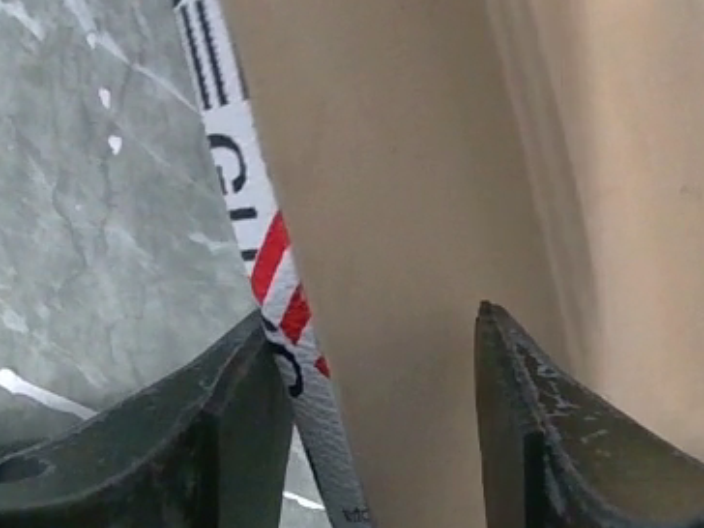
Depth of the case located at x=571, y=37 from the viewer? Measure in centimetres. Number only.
14.4
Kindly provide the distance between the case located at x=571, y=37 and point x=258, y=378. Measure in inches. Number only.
3.2
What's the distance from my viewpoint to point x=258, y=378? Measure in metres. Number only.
0.112
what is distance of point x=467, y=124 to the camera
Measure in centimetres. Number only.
13.9
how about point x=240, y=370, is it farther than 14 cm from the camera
Nope.
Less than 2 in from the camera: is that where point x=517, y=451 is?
Nope.
